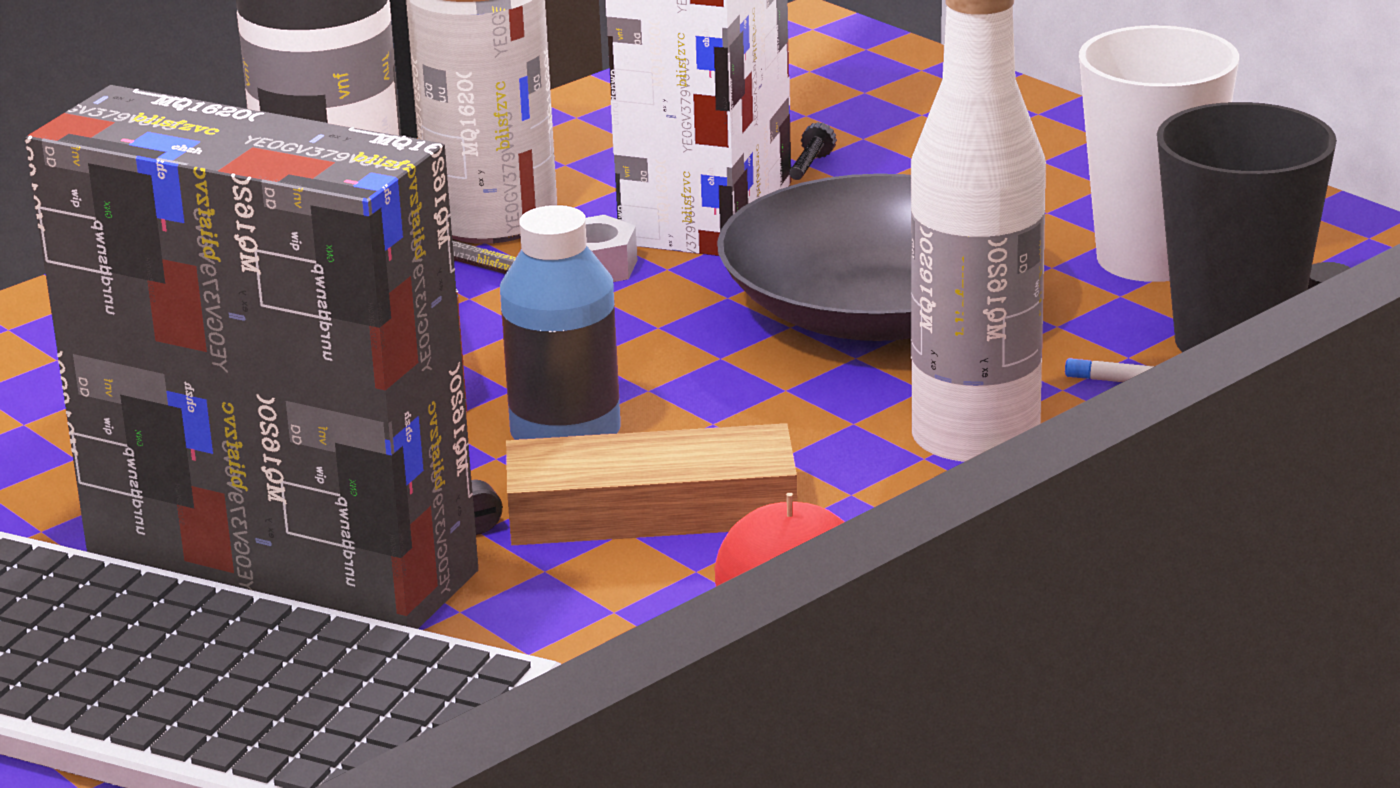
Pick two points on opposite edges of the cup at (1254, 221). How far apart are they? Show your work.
True size ≈ 7.3 cm
Edges: (1165, 230), (1321, 216)
Apparent size = √((1321 - 1165)² + (230 - 216)²) = 157 px
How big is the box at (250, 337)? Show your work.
True size ≈ 21.0 cm
Edges: (232, 106), (271, 594)
Apparent size = √((271 - 232)² + (594 - 106)²) = 490 px
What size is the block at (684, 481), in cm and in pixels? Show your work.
True size ≈ 12.8 cm
Edges: (507, 493), (796, 475)
Apparent size = √((796 - 507)² + (493 - 475)²) = 290 px
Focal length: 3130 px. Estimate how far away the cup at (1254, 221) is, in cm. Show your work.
Distance = focal length × true size / apparent size = 3130 × 7.3 / 157 = 145.5 cm
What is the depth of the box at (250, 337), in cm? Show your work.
Distance = focal length × true size / apparent size = 3130 × 21.0 / 490 = 134.1 cm
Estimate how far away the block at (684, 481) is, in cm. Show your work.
Distance = focal length × true size / apparent size = 3130 × 12.8 / 290 = 138.2 cm
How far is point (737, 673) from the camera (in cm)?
70.2
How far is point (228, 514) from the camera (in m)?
1.339
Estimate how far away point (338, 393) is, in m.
1.279
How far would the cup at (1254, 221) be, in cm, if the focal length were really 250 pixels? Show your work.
Distance = focal length × true size / apparent size = 250 × 7.3 / 157 = 11.6 cm
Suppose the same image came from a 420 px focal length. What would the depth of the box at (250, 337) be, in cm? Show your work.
Distance = focal length × true size / apparent size = 420 × 21.0 / 490 = 18.0 cm
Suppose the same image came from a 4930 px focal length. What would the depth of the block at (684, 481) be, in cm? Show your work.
Distance = focal length × true size / apparent size = 4930 × 12.8 / 290 = 217.6 cm
